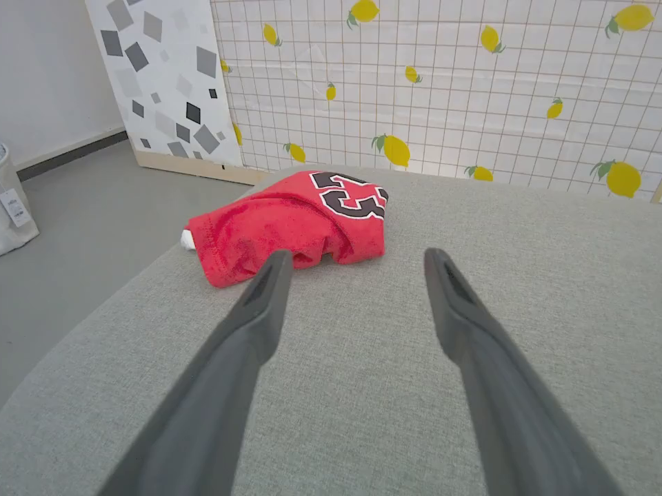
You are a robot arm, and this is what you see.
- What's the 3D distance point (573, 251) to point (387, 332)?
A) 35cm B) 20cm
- B
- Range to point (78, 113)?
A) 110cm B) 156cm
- B
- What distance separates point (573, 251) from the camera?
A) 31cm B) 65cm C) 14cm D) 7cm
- A
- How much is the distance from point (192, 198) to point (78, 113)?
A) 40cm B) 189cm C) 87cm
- C
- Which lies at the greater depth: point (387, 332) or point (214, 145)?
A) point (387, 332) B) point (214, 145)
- B
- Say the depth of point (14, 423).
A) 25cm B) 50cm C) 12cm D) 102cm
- A
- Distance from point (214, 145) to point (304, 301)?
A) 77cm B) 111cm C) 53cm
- B
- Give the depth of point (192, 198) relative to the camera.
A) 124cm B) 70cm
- A
